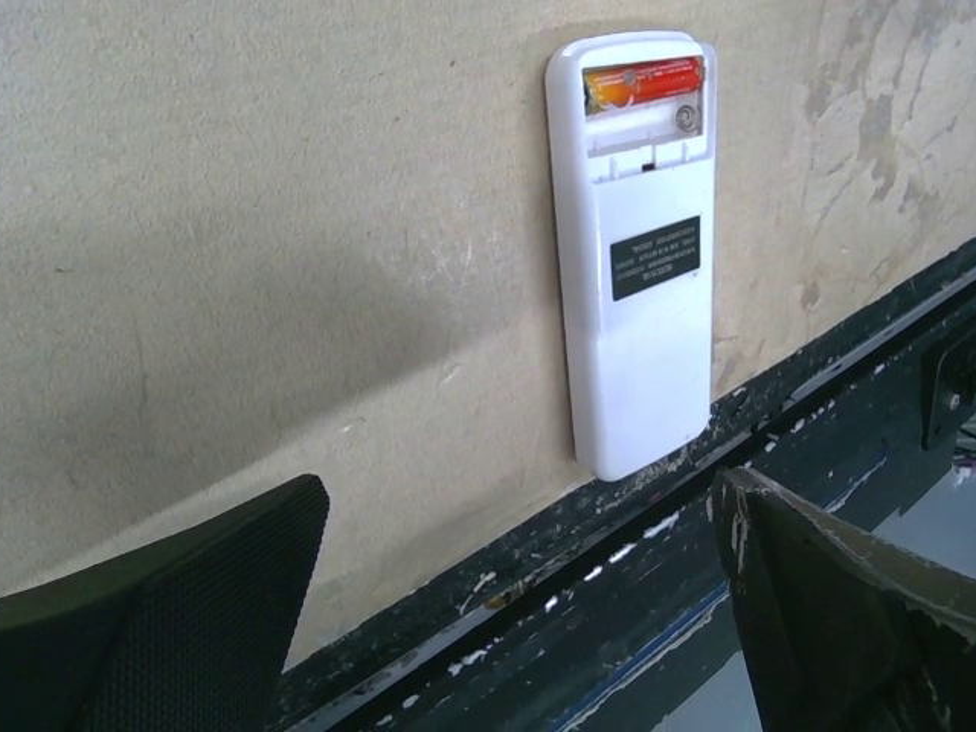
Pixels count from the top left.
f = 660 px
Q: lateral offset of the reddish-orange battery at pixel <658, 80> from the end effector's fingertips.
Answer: right 3.5 centimeters
